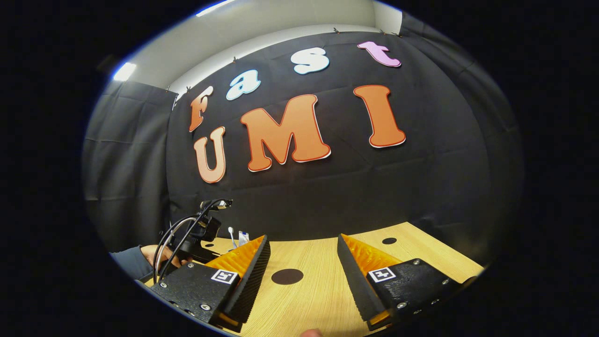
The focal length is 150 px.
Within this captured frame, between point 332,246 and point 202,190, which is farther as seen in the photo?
point 202,190

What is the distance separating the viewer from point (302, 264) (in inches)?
15.24

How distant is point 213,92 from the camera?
0.739 meters

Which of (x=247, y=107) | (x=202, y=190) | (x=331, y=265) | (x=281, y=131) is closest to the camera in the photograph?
(x=331, y=265)

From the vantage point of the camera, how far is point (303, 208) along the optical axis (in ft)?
1.879

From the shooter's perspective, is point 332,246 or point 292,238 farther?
point 292,238

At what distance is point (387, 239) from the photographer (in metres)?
0.401

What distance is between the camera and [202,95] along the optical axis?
0.780 meters

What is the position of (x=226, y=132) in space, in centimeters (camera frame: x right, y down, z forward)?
(-38.4, -23.4, 67.7)

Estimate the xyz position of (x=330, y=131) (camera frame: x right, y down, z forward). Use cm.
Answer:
(10.6, -16.9, 51.3)

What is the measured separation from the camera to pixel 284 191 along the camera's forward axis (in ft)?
1.940

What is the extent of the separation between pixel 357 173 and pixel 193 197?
95.1cm

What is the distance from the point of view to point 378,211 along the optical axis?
490mm

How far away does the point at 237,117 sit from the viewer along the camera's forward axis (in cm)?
65.5

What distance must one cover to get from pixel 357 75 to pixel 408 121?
296mm

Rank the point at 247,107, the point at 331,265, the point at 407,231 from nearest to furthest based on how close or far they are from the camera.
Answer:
the point at 331,265, the point at 407,231, the point at 247,107

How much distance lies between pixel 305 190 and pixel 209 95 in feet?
3.121

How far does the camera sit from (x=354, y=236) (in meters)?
0.508

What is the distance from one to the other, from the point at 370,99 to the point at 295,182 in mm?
466

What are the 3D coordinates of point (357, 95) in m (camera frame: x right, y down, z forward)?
(0.215, -0.335, 0.470)

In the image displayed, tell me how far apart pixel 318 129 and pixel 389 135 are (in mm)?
260

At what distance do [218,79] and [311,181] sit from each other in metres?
1.026
